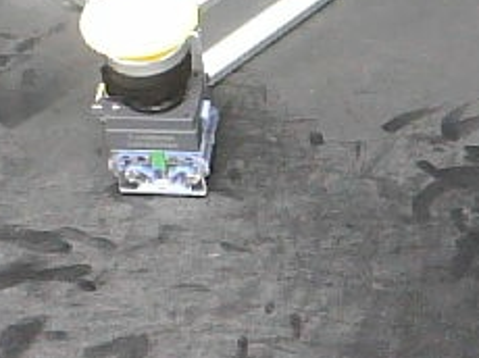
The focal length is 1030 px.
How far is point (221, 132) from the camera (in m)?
0.40
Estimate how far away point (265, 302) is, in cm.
34.7
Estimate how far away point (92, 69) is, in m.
0.43
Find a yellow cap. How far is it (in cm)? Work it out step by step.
Pixel: (140, 19)
Edges: (80, 18), (196, 18)
Span in the image = 196 - 80 = 116 px
True span ≈ 3.8 cm
Distance from the camera = focal length * true span / span in the image = 1030 * 3.8 / 116 = 33.7 cm
